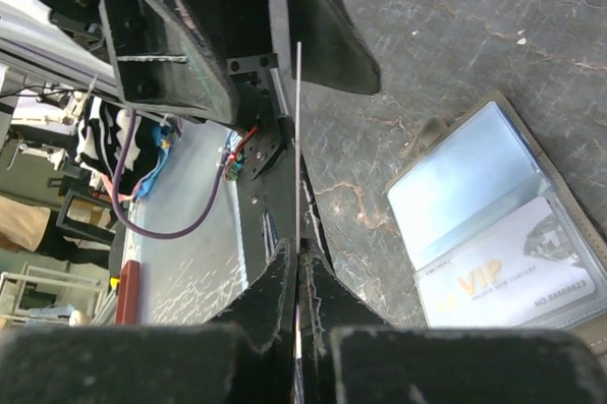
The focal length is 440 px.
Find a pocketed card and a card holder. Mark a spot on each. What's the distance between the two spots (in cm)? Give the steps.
Pocketed card: pixel (510, 276), depth ≈ 22.5 cm
Card holder: pixel (493, 221), depth ≈ 24.2 cm
Difference across the image ≈ 2.7 cm
Depth difference = 24.2 - 22.5 = 1.7 cm
Total distance = √(difference across the image² + depth difference²) = √(2.7² + 1.7²) = 3.2 cm
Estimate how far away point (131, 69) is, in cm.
20.9
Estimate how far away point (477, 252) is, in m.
0.24
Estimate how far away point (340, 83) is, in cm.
22.7
